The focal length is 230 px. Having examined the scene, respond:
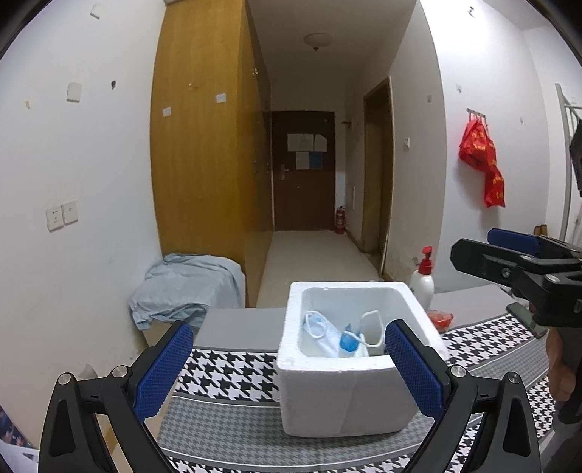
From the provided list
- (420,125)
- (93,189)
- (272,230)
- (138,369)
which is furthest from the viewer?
(272,230)

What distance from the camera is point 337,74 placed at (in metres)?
2.811

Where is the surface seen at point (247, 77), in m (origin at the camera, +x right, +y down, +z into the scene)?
(-0.307, -1.163, 1.383)

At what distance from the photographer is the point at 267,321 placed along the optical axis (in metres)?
0.496

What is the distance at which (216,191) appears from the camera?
4.263 feet

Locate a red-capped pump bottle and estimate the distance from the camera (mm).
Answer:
(423, 278), 374 mm

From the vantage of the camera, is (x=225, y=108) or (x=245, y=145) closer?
(x=225, y=108)

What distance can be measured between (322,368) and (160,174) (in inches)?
57.40

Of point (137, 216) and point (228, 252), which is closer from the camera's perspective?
point (137, 216)

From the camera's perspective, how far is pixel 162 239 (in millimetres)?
1380

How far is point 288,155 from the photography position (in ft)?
11.900

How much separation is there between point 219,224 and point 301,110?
291.9cm

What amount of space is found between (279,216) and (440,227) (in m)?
2.881

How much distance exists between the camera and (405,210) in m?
1.763

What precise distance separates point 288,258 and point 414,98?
218.3 cm

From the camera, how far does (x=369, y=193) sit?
2.713 m

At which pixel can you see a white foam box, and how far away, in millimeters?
(347, 391), 186 millimeters

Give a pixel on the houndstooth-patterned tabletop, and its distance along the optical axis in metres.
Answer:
(226, 372), 0.346 metres

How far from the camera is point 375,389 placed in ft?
0.600

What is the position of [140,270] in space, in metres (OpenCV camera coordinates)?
(-0.869, 0.185, 1.136)
